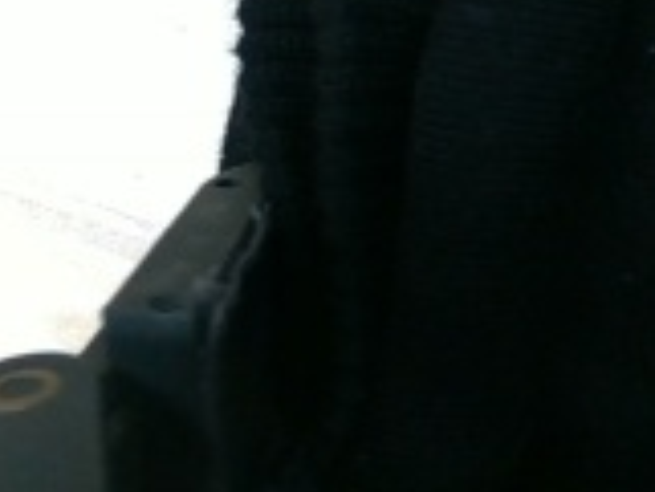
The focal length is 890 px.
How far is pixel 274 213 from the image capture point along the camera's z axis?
0.09 meters

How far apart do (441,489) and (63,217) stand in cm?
7.6

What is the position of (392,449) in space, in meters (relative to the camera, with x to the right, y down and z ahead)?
(0.007, 0.021, 0.093)

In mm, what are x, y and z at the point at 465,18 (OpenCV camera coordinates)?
(13, -21, 80)

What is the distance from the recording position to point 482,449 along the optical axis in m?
0.09

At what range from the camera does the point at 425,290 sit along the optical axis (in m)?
0.09

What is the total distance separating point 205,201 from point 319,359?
2.0 centimetres

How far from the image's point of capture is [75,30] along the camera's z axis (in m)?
0.13

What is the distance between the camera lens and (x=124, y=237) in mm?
139

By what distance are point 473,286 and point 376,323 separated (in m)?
0.01

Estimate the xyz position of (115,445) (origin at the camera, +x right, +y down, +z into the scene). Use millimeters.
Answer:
(-15, 14, 69)

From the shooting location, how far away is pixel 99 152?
0.445 ft

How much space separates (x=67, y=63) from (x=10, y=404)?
0.07 meters

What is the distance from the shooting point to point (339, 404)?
9.4 centimetres

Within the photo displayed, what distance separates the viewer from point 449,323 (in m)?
0.09

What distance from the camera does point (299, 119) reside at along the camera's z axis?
0.09 m

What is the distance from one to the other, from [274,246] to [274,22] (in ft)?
0.08

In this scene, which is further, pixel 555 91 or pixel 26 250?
pixel 26 250

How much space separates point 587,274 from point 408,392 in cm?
2.2

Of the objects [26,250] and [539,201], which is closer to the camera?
[539,201]
